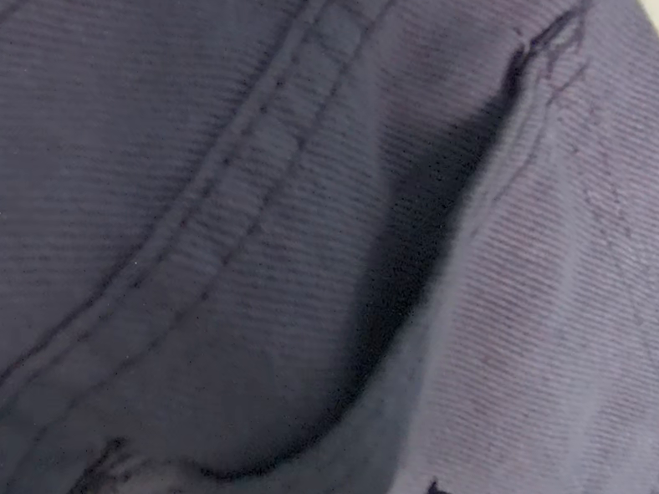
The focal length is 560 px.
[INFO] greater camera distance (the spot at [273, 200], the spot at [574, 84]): the spot at [574, 84]
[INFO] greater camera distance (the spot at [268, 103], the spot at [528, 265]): the spot at [528, 265]
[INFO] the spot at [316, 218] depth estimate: 0.092 m
